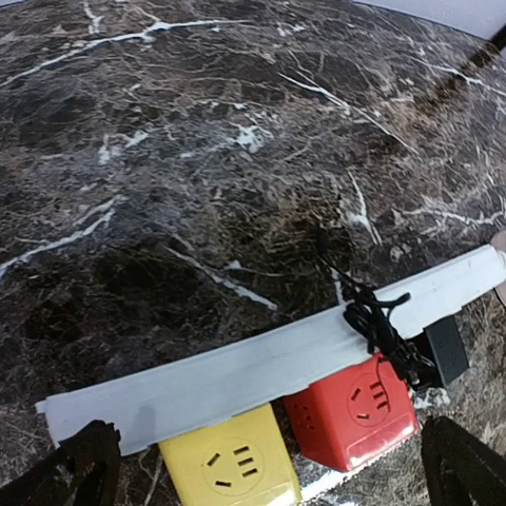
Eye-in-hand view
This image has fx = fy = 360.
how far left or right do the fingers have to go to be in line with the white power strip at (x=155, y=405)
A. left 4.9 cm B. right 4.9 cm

A.

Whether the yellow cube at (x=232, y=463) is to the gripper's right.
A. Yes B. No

B.

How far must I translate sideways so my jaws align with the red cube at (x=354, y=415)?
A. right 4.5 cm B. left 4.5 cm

A.

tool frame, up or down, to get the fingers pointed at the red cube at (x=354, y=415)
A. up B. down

B.

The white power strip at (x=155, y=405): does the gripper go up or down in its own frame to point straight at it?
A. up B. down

B.

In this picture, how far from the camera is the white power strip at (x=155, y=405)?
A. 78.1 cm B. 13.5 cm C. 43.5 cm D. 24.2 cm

B.

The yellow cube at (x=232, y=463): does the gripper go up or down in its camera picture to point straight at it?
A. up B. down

B.

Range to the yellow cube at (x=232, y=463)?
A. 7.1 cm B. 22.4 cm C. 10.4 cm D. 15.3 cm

D.

